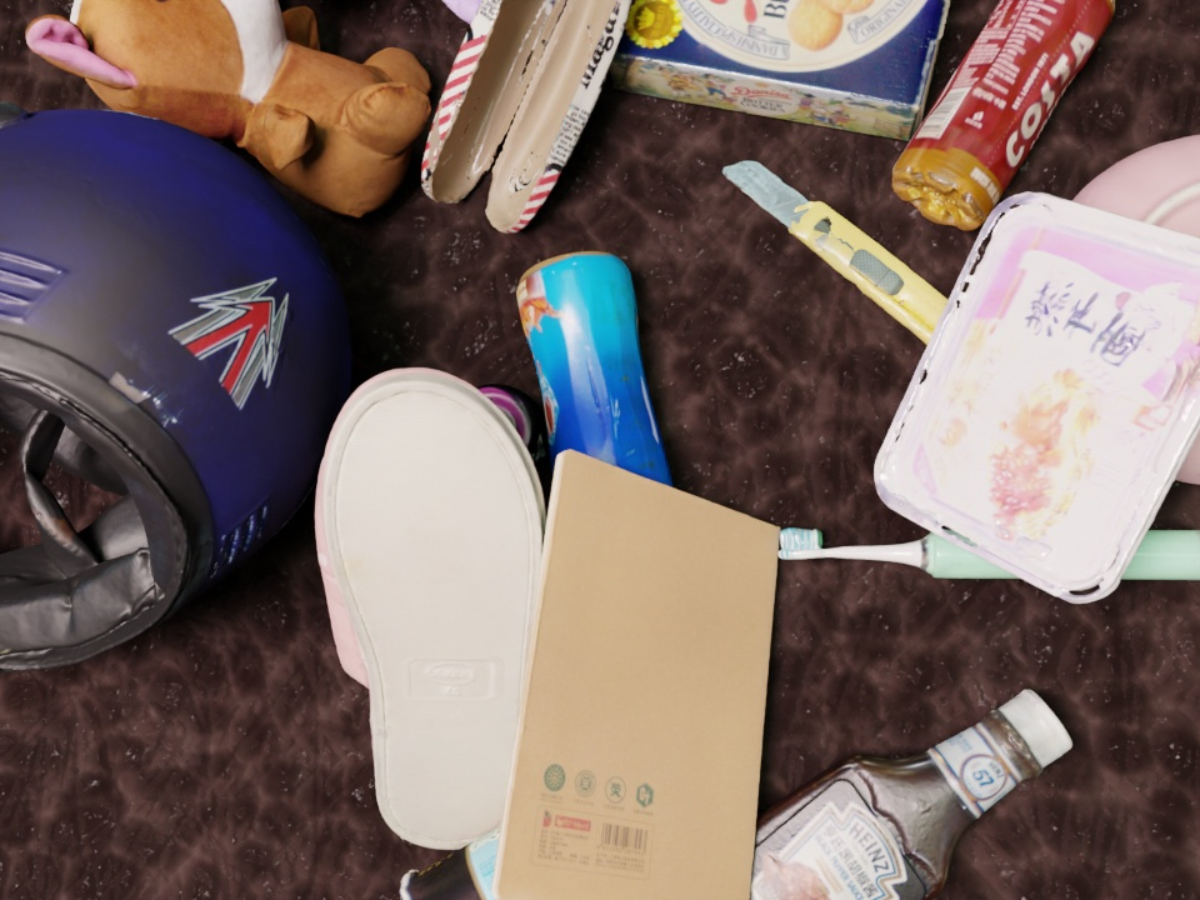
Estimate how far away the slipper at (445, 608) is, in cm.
58.8
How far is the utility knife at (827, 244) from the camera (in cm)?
64.2
